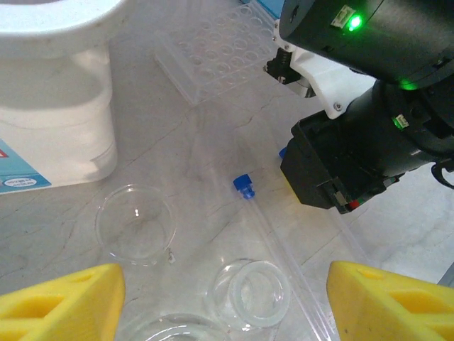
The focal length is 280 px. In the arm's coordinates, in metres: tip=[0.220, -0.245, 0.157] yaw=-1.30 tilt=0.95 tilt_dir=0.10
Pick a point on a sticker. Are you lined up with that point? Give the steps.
Sticker: at (20, 172)
Spot straight below the gripper: (183, 297)
Gap right in the picture: about -0.114 m
Gap up in the picture: about 0.070 m
Picture right, in the arm's axes = (cos(yaw), sin(yaw)) = (cos(-1.30), sin(-1.30)) = (0.267, -0.964)
Picture up, in the arm's axes = (-sin(yaw), cos(yaw)) = (0.964, 0.267)
Move = gap right * picture right + gap up * picture up = -0.114 * (0.267, -0.964) + 0.070 * (0.964, 0.267) = (0.037, 0.129) m
Target = tip + move = (0.220, -0.245) + (0.037, 0.129) = (0.257, -0.116) m
Distance to move = sqrt(0.037^2 + 0.129^2) = 0.134 m
Lined up (within 0.02 m)? 0.134 >= 0.02, so no
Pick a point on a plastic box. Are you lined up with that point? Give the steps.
Plastic box: at (60, 99)
Spot straight below the gripper: (183, 297)
Gap right in the picture: about -0.070 m
Gap up in the picture: about 0.072 m
Picture right, in the arm's axes = (cos(yaw), sin(yaw)) = (cos(-1.30), sin(-1.30)) = (0.267, -0.964)
Picture up, in the arm's axes = (-sin(yaw), cos(yaw)) = (0.964, 0.267)
Move = gap right * picture right + gap up * picture up = -0.070 * (0.267, -0.964) + 0.072 * (0.964, 0.267) = (0.051, 0.087) m
Target = tip + move = (0.220, -0.245) + (0.051, 0.087) = (0.271, -0.158) m
Distance to move = sqrt(0.051^2 + 0.087^2) = 0.101 m
Lined up (within 0.02 m)? 0.101 >= 0.02, so no
